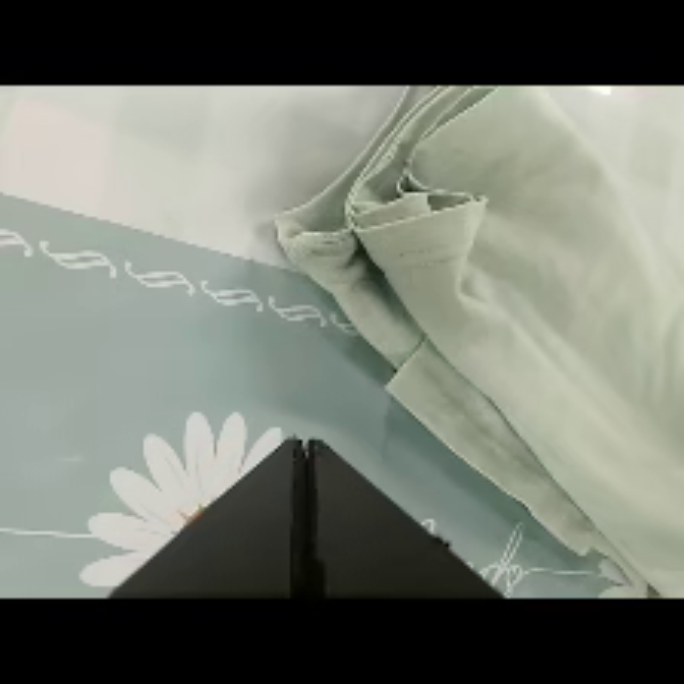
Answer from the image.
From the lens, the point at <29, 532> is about 11.7 inches away.
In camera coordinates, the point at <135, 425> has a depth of 12.5 inches.
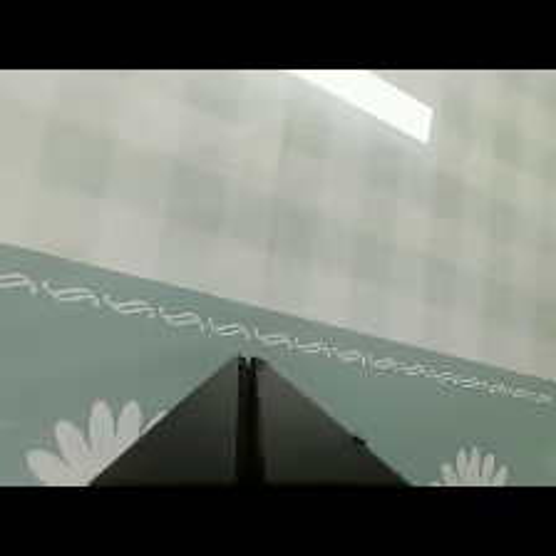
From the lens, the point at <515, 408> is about 21.5 inches away.
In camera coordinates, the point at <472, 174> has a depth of 21.3 inches.
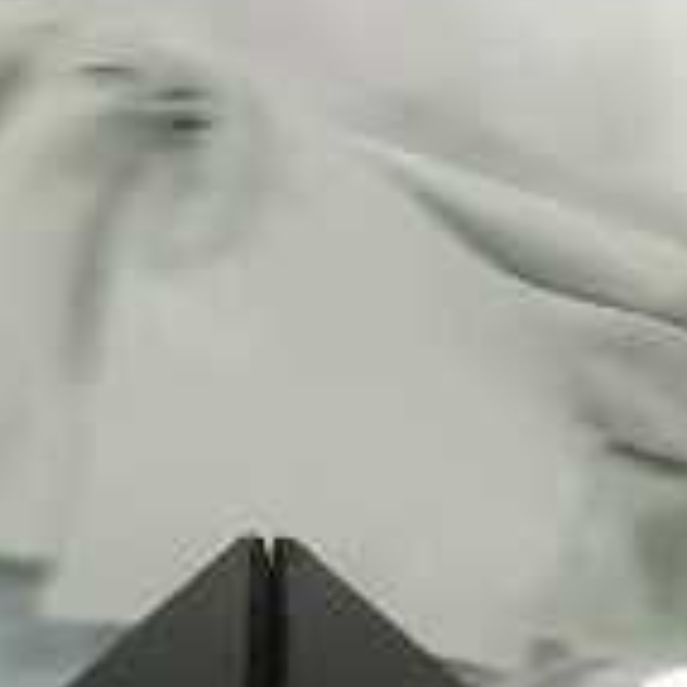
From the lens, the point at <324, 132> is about 14.9 inches away.
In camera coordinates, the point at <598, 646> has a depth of 17.4 inches.
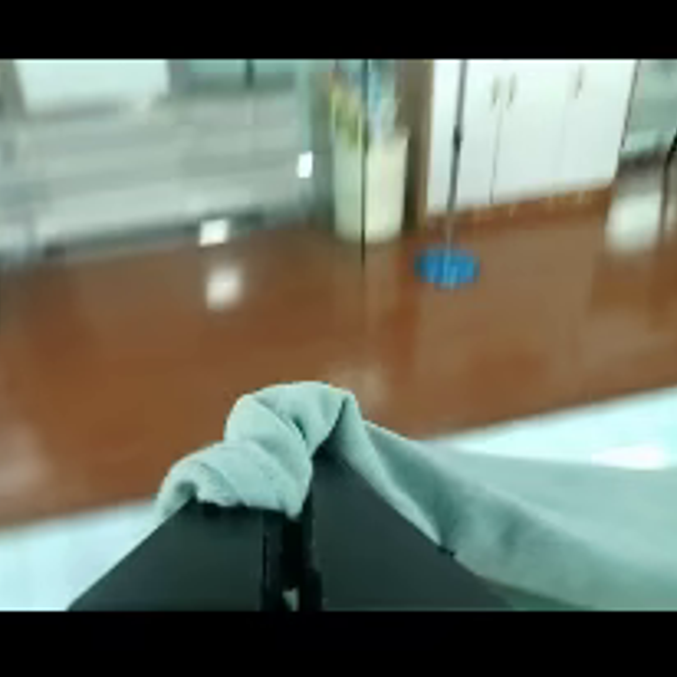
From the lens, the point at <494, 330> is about 70.4 inches away.
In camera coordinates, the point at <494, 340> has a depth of 69.1 inches.
